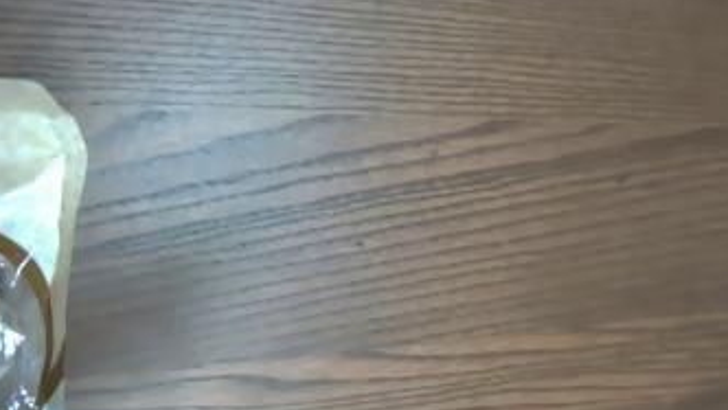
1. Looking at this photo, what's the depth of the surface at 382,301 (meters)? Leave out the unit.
0.367
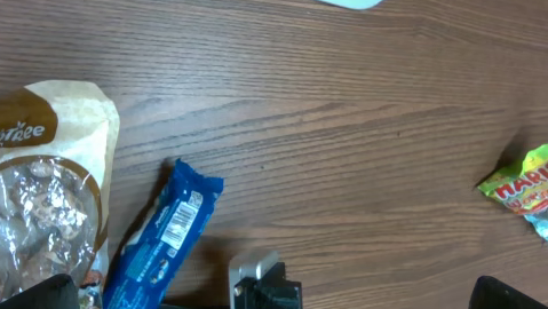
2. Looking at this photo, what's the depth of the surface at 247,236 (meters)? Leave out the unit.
0.358
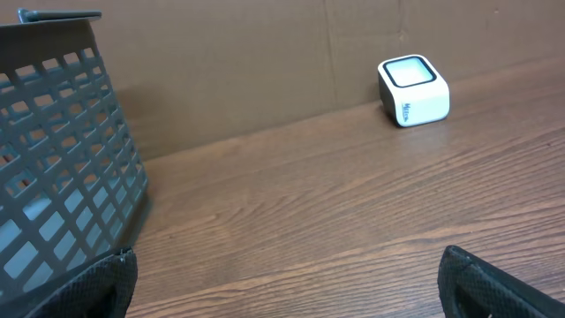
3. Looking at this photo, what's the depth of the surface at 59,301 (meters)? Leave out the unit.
0.062
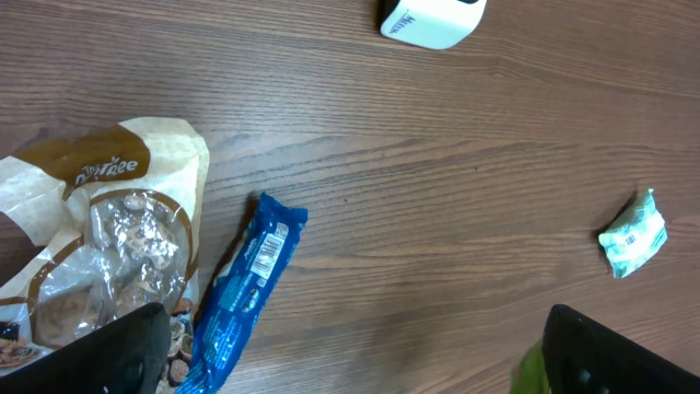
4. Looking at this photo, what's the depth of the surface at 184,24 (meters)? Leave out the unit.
0.296
